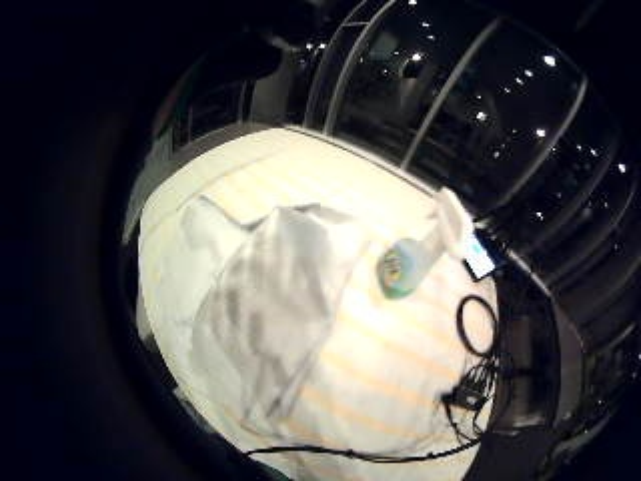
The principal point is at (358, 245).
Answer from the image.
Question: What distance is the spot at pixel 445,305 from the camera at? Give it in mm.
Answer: Approximately 295 mm

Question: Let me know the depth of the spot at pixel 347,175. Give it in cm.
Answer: Approximately 50.2 cm

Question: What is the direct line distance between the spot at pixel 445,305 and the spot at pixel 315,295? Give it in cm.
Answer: Approximately 27.6 cm

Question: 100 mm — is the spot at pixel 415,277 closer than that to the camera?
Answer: Nope

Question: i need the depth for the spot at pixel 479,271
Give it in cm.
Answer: Approximately 34.7 cm

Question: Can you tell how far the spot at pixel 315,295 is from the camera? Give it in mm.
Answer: Approximately 226 mm

